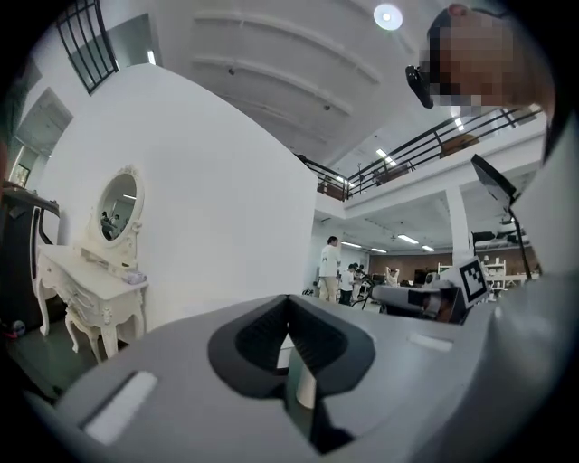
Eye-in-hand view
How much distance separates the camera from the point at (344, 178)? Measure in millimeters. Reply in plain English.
The point at (344, 178) lies at roughly 3214 millimeters from the camera.
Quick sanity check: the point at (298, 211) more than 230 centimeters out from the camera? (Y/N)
N
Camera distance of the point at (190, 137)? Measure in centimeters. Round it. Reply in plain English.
Measured from the camera, the point at (190, 137) is 88 centimeters away.
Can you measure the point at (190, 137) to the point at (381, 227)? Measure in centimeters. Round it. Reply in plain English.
Measured in 3D, the distance from the point at (190, 137) to the point at (381, 227) is 438 centimeters.
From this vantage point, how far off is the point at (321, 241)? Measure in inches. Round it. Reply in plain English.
Looking through the camera, the point at (321, 241) is about 155 inches away.
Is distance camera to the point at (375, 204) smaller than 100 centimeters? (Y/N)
N
